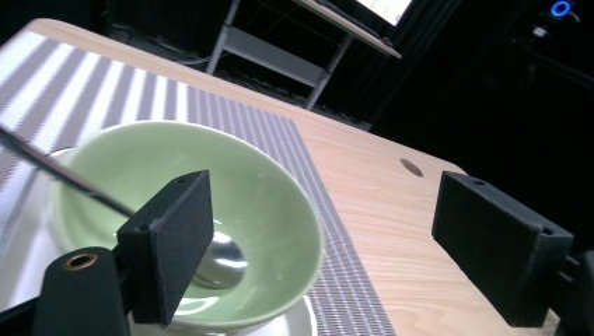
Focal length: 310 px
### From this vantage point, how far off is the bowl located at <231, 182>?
I'd say 20.0 centimeters.

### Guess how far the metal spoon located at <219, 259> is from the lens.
Roughly 18.3 centimeters from the viewpoint.

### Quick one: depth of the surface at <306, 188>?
Somewhere near 32.2 centimeters.

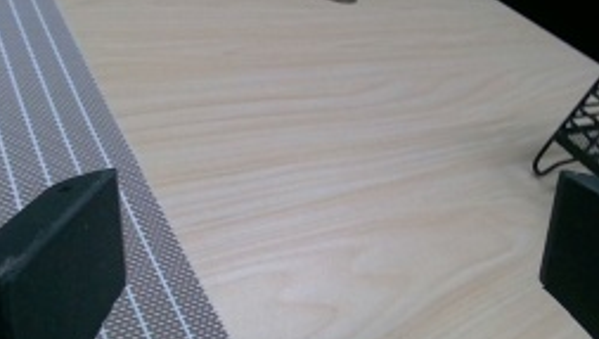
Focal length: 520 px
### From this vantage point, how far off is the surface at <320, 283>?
I'd say 20.7 centimeters.

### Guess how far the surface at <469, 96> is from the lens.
Roughly 38.1 centimeters from the viewpoint.

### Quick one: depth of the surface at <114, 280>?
Somewhere near 8.9 centimeters.

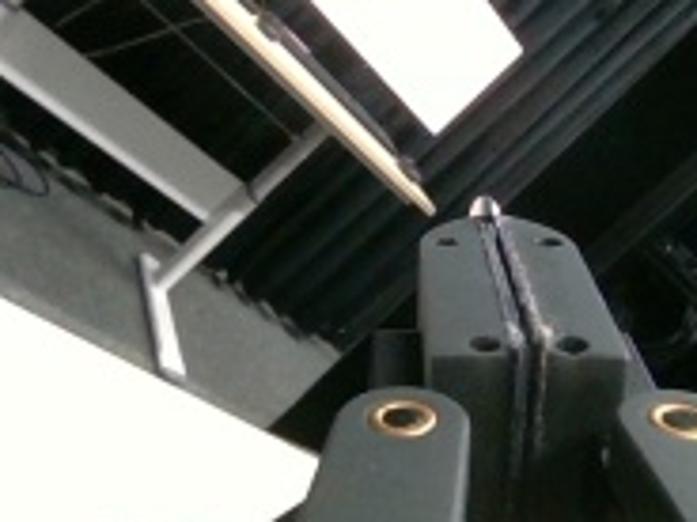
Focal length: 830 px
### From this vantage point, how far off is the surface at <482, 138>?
I'd say 269.3 centimeters.

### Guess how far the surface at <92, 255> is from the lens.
Roughly 218.8 centimeters from the viewpoint.

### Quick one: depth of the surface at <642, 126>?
Somewhere near 162.2 centimeters.

